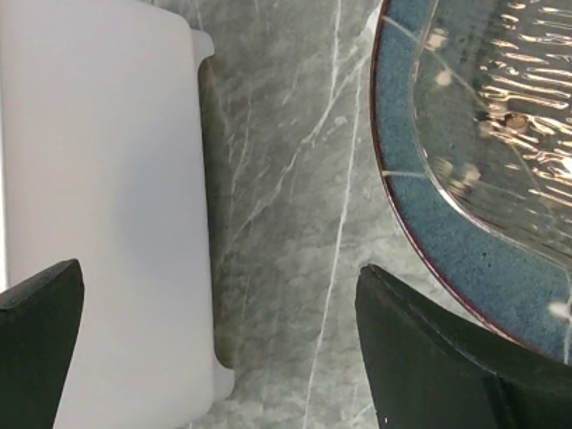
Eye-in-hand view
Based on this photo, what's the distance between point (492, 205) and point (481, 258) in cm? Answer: 2 centimeters
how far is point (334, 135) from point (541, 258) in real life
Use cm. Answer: 15 centimeters
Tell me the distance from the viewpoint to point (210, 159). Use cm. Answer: 42 centimeters
